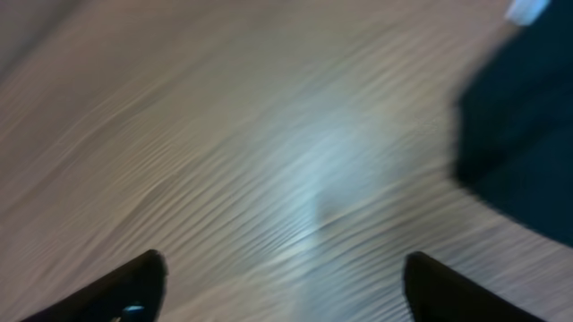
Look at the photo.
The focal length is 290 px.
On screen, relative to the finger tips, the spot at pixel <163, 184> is higher.
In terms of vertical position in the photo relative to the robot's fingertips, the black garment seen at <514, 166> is further up.
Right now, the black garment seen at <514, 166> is 0.22 metres from the gripper tips.
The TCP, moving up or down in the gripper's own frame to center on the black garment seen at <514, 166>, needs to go 0.03 metres down.
